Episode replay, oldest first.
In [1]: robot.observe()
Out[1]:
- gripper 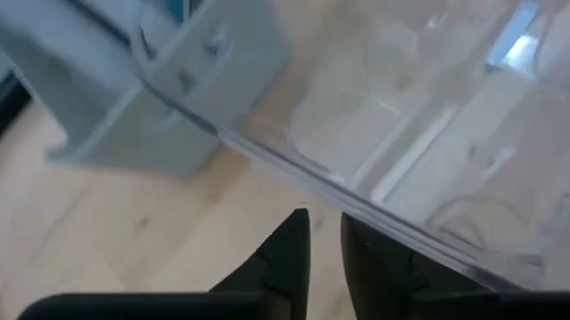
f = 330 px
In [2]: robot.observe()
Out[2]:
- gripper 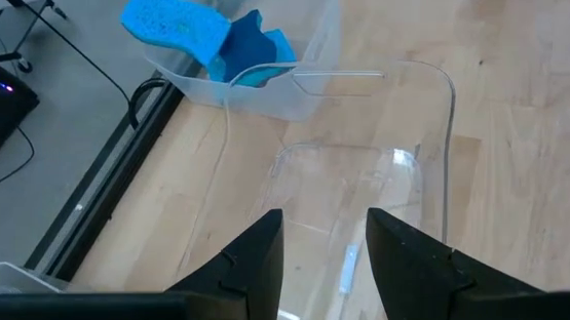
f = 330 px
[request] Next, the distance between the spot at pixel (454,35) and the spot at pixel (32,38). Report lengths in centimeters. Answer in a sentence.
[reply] Between the spot at pixel (454,35) and the spot at pixel (32,38), the distance is 301.3cm.
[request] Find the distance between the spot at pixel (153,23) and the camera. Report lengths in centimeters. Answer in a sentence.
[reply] Relative to the camera, the spot at pixel (153,23) sits at a depth of 35.6cm.
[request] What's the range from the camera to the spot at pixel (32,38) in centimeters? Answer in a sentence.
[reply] The distance from the camera to the spot at pixel (32,38) comes out to 245.1cm.
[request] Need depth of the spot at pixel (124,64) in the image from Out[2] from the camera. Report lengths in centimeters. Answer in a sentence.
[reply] The camera is separated from the spot at pixel (124,64) in the image from Out[2] by 196.7cm.
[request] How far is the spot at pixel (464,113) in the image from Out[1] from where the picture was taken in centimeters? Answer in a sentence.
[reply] From where the picture was taken, the spot at pixel (464,113) in the image from Out[1] is about 17.0cm away.
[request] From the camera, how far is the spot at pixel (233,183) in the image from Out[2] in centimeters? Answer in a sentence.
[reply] The estimated depth of the spot at pixel (233,183) in the image from Out[2] from the camera is 35.2cm.
